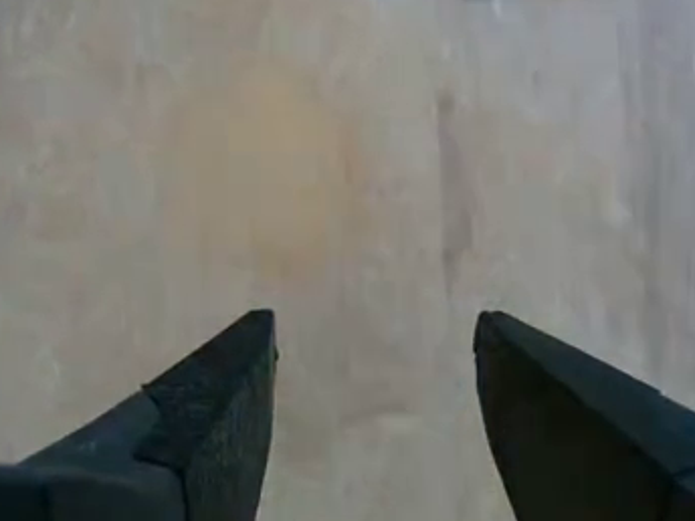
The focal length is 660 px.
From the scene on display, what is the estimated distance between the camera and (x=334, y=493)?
0.163 metres

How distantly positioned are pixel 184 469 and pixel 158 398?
0.053 ft

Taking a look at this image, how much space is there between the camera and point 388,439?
0.543ft

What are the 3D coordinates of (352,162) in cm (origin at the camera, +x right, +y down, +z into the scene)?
(0.1, -2.5, 16.8)

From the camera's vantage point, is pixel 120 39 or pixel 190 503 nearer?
pixel 190 503

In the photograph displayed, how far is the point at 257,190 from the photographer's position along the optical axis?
0.166 metres

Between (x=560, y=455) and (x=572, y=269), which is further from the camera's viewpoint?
(x=572, y=269)

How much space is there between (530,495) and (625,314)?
0.353ft

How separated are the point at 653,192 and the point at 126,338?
139 millimetres

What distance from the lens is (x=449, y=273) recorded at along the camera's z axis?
168 millimetres

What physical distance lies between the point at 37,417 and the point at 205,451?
0.383 ft

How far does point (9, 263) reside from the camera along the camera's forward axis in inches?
6.26

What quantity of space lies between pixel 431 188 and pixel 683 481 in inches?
4.56

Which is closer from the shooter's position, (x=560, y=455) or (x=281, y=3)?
(x=560, y=455)

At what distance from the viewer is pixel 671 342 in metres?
0.171

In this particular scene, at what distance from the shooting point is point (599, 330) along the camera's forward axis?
170mm

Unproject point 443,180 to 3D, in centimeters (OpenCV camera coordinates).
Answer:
(2.4, -2.1, 16.9)

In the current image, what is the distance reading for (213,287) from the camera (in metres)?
0.164

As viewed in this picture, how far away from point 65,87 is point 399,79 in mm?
86

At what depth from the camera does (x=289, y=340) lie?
163 millimetres

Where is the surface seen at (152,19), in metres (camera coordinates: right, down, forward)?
(-0.051, -0.063, 0.164)
